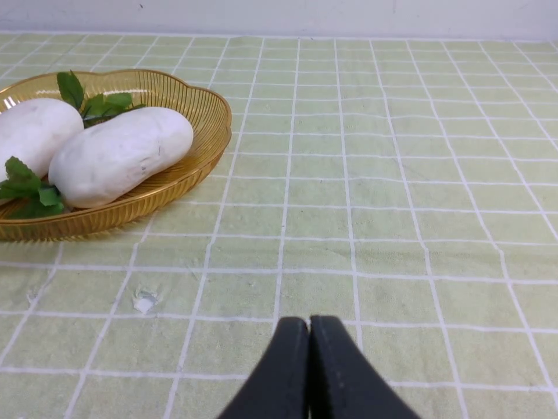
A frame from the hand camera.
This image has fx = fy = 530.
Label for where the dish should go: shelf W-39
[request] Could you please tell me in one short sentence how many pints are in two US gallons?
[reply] There are 16 US pints in two US gallons.
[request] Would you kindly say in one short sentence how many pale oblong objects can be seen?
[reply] There are two pale oblong objects.
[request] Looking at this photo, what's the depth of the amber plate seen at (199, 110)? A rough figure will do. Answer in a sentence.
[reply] Its depth is about 477 mm.
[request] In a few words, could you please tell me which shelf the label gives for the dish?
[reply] Shelf W-39
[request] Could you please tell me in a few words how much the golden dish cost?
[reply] Can't tell from the photo.
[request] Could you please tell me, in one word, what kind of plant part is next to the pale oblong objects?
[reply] Leaves
